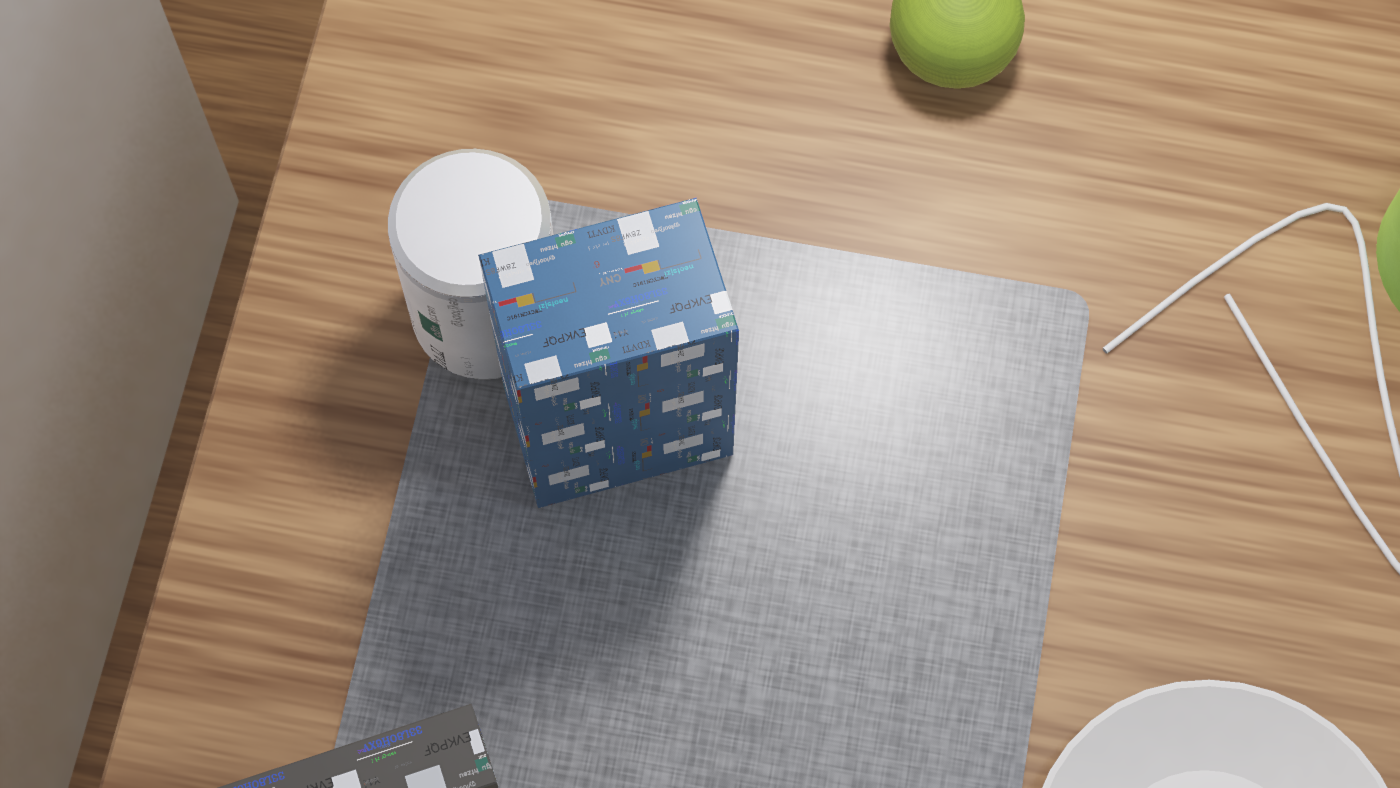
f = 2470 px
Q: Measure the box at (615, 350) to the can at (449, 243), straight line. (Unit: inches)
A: 4.5
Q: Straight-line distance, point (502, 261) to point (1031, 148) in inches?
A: 12.9
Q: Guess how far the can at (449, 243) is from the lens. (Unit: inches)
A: 43.8
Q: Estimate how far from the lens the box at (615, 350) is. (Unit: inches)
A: 41.1
